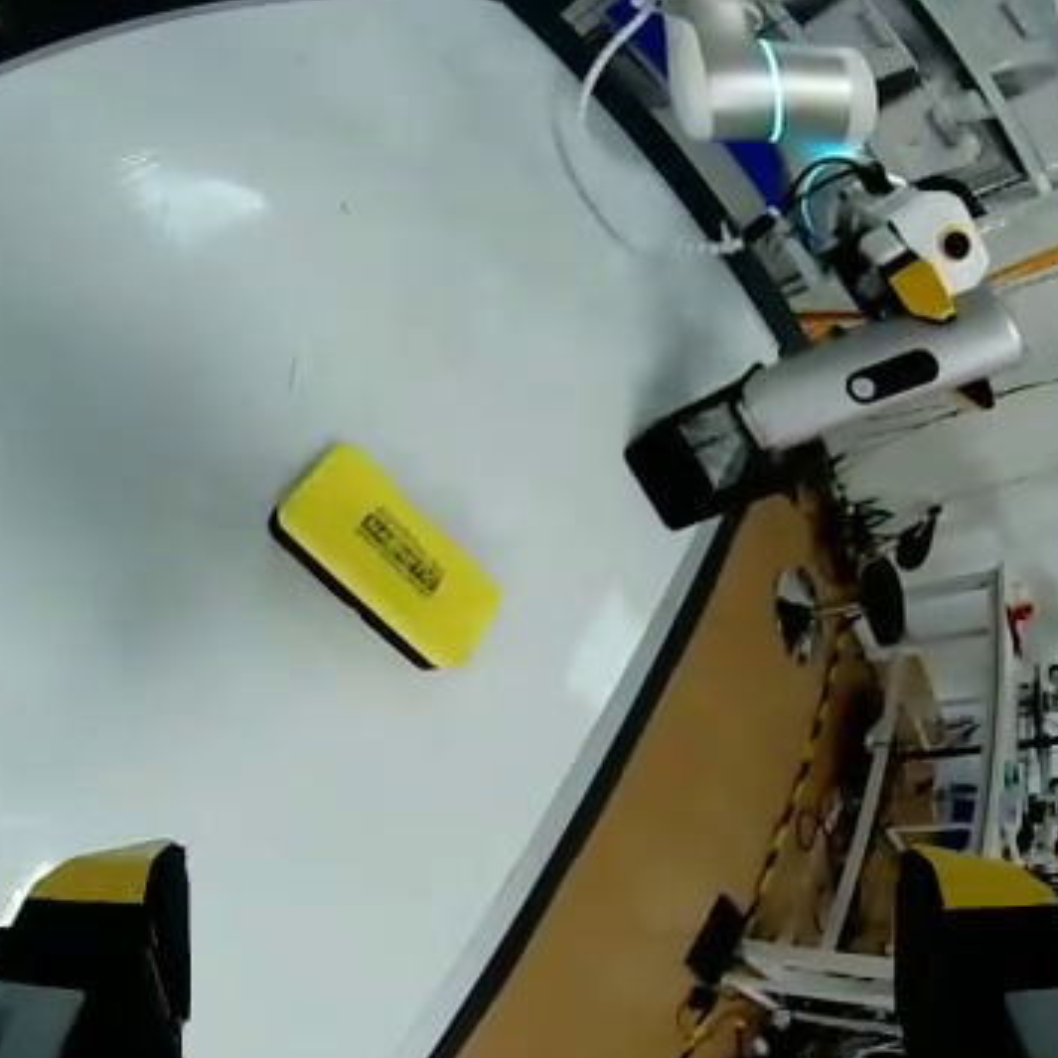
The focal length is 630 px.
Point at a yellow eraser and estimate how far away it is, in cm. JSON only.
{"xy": [344, 520], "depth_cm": 26.1}
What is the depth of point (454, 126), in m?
0.395
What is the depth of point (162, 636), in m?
0.222
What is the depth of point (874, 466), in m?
2.519
